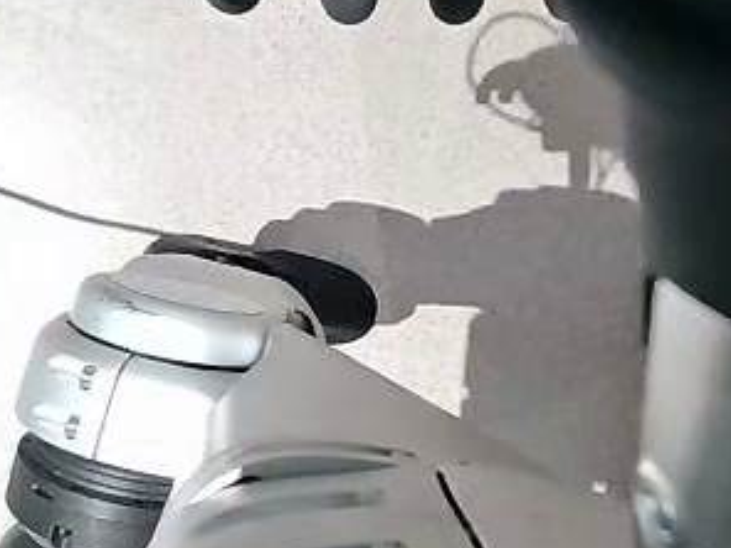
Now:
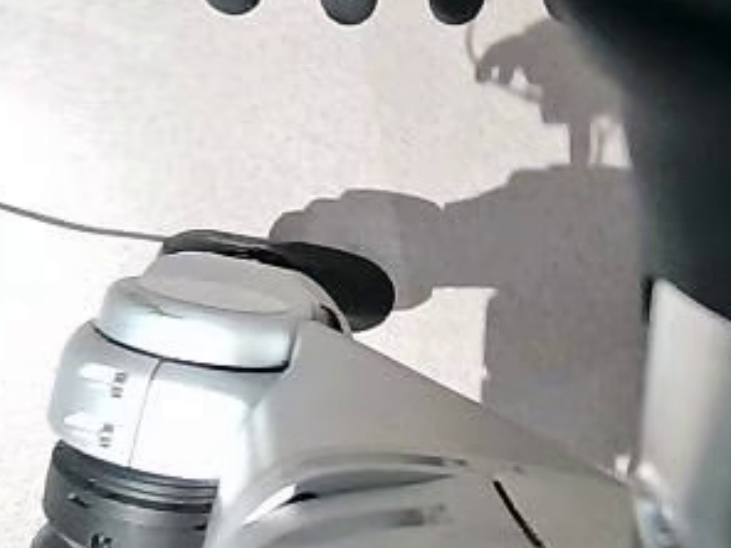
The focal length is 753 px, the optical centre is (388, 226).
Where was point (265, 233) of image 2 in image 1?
[249, 240]
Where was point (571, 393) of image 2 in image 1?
[551, 414]
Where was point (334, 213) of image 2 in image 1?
[320, 223]
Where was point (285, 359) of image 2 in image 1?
[254, 358]
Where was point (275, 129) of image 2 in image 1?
[264, 137]
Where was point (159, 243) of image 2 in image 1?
[143, 246]
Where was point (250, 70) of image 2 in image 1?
[242, 78]
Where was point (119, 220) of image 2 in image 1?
[104, 222]
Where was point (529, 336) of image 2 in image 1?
[511, 355]
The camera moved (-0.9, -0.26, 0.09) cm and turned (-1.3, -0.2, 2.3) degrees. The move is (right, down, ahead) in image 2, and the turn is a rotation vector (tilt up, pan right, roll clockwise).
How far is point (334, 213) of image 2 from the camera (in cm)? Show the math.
Match in image 1: (320, 223)
Lens distortion: small
With the camera's turn undone = (320, 223) rotated by (1.3, 0.2, -2.3) degrees = (322, 209)
Parallax in x = 322 - 334 = -12 px
Pixels from centre = 322 - 388 = -66 px
Depth = (focal length * move right - pixels from centre * move ahead) / parallax = (753 * (-0.9) - (-66) * 0.09) / (-12) = (-677.7 - (-5.94)) / (-12) = -671.76 / (-12) = 56.0 cm
